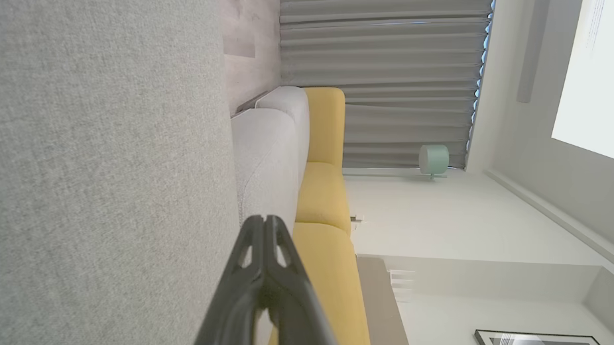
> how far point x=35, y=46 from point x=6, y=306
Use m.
0.10
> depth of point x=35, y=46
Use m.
0.12
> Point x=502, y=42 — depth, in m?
3.42
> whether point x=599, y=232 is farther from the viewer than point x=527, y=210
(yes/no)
no
